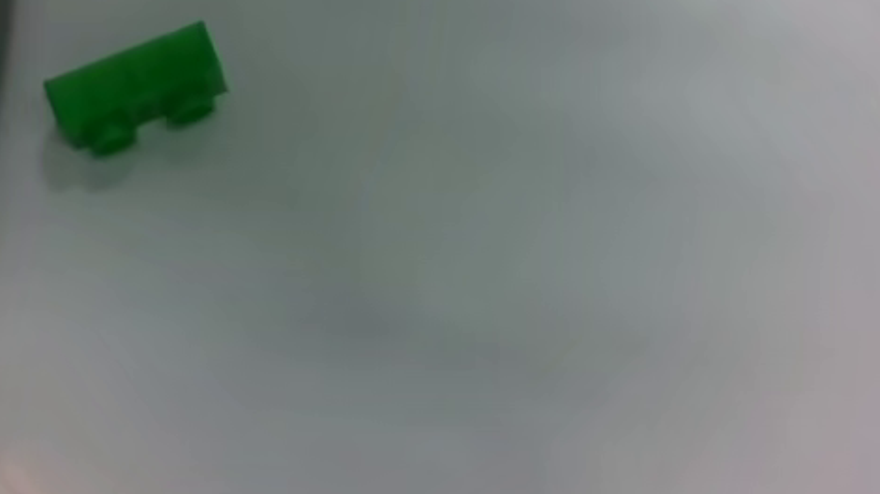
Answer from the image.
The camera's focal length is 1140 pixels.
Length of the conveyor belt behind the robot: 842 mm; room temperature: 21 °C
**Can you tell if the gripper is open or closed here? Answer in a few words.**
No, the gripper's jaws aren't clearly visible.

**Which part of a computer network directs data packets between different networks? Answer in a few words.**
A router

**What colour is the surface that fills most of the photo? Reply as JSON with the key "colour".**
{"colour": "grey"}

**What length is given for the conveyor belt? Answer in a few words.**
842 mm

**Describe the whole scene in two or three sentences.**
A toy-style building brick lies on its side on a plain, pale grey surface, near the upper left of the view. The rest of the surface is empty, with soft shading and slight blur.

